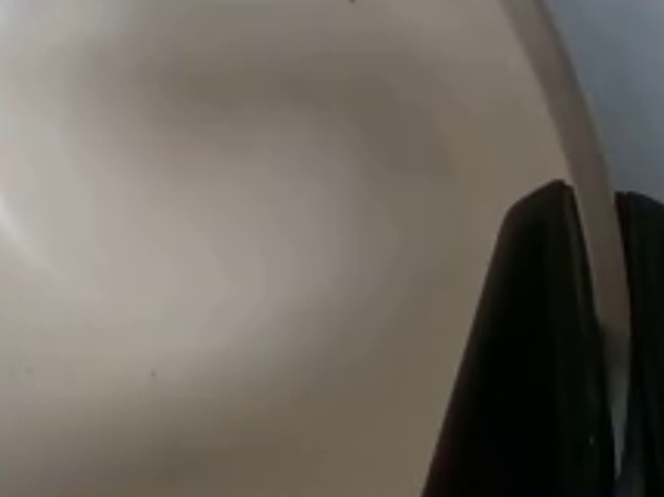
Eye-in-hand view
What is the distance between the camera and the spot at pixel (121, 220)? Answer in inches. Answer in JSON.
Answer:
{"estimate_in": 7.5}
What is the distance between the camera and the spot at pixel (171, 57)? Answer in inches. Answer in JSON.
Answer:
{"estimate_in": 7.0}
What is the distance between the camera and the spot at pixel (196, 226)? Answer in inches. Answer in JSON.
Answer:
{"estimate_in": 7.3}
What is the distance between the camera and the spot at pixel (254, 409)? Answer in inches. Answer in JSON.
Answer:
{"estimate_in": 7.2}
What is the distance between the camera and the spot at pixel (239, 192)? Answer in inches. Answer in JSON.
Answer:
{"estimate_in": 7.1}
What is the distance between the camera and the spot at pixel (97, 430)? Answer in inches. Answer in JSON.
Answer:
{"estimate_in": 7.5}
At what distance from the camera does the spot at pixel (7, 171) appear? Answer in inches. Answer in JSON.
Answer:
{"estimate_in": 7.6}
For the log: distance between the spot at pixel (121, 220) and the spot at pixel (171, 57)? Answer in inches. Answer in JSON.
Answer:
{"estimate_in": 1.2}
